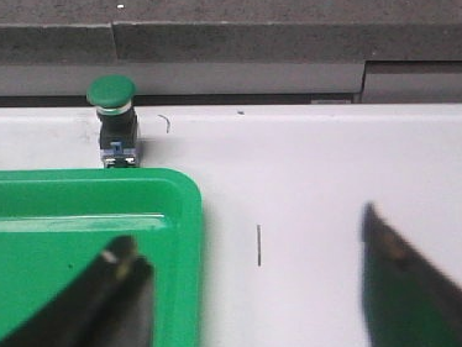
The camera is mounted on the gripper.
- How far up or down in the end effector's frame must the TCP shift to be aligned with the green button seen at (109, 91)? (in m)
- Move 0.084 meters down.
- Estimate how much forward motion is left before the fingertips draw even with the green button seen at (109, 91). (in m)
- 0.355 meters.
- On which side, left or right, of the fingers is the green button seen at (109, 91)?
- Should be left.
